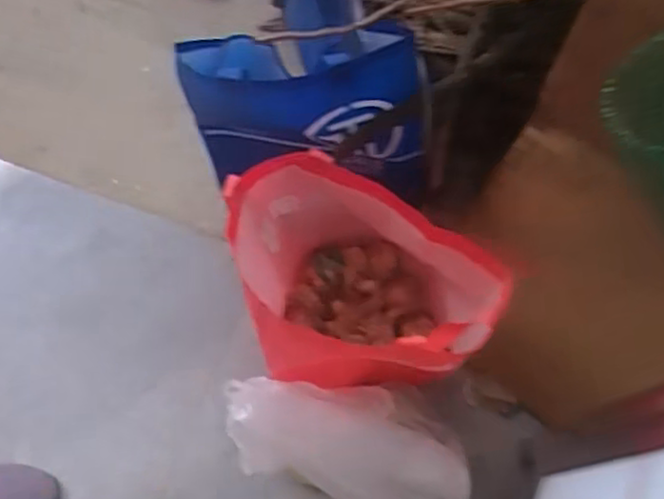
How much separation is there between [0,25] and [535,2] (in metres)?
0.89

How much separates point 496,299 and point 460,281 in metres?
0.04

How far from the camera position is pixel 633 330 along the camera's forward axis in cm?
79.8

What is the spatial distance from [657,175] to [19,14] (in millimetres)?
1066

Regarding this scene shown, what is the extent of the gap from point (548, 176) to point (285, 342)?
356mm

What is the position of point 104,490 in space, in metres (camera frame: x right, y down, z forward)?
(-0.285, 0.302, 0.874)

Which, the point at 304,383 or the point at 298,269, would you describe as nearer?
the point at 304,383

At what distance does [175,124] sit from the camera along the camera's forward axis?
1.06m

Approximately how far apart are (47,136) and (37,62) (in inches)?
6.13

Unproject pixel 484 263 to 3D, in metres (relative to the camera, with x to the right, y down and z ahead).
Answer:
(0.160, 0.014, 0.730)

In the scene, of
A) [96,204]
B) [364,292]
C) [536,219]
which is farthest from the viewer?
[96,204]

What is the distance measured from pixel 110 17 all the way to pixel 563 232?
82.5 cm

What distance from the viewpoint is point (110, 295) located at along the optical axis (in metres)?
0.98

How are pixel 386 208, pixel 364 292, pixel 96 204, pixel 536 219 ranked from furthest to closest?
pixel 96 204 > pixel 364 292 > pixel 536 219 > pixel 386 208

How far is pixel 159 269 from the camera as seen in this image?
0.99 metres

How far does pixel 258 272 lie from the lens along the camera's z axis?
82.1cm

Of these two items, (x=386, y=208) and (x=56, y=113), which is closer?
(x=386, y=208)

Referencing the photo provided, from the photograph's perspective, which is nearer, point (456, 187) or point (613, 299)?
point (613, 299)

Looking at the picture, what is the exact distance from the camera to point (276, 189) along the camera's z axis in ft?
2.52

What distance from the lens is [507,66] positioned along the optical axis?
0.80 meters

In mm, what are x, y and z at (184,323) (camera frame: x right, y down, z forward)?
(-203, 101, 960)

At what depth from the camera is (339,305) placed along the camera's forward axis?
0.92 m

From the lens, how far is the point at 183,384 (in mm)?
924
